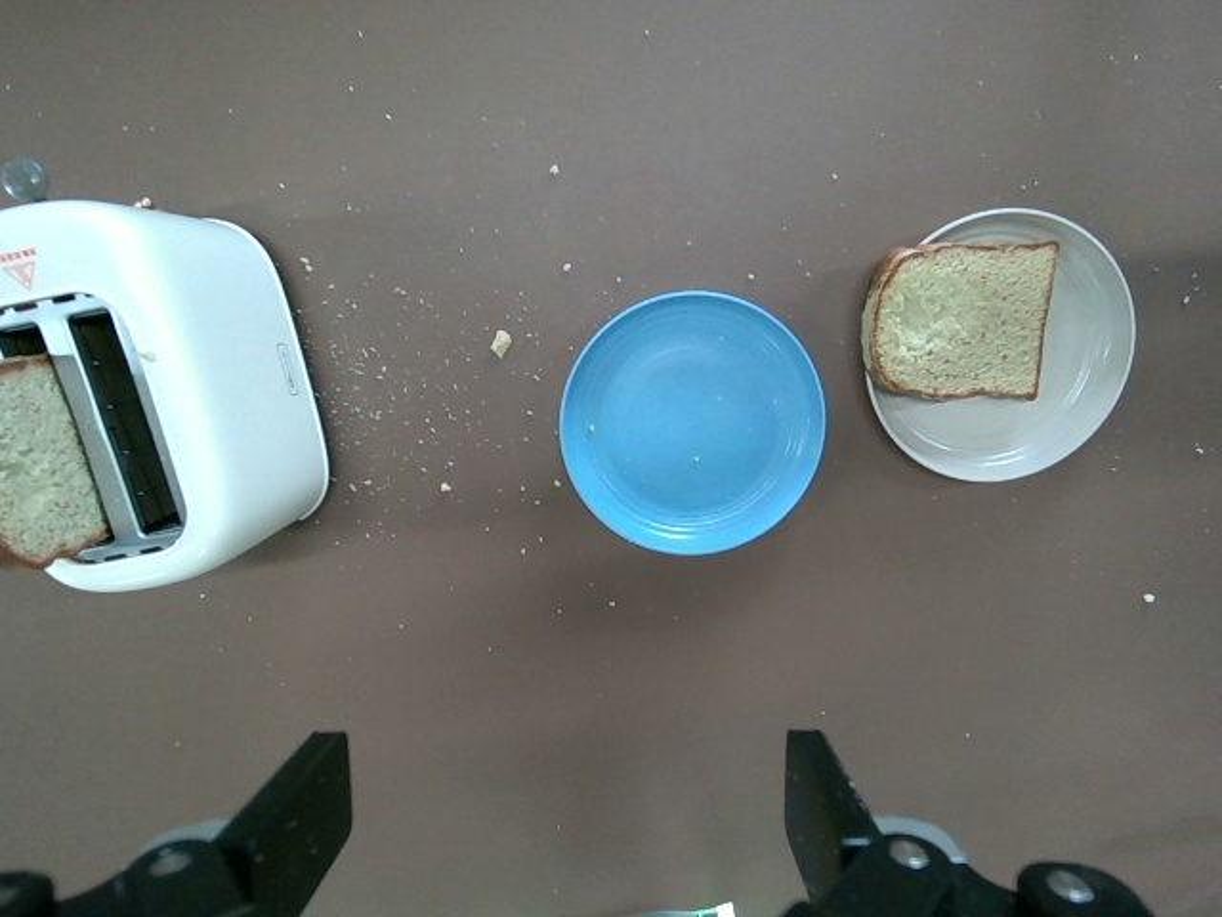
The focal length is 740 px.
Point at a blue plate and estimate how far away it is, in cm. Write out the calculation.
Position in the image: (692, 421)
Edge pixels: (574, 482), (813, 363)
Size in the image = sqrt((813 - 574)^2 + (482 - 363)^2) = 267 px
Actual size ≈ 19.7 cm
Depth = focal length * actual size / size in the image = 740 * 19.7 / 267 = 54.6 cm
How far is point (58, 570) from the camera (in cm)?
42.6
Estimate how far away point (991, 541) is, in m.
0.59
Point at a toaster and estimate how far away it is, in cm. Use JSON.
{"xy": [189, 381], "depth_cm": 41.3}
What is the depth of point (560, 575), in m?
0.60
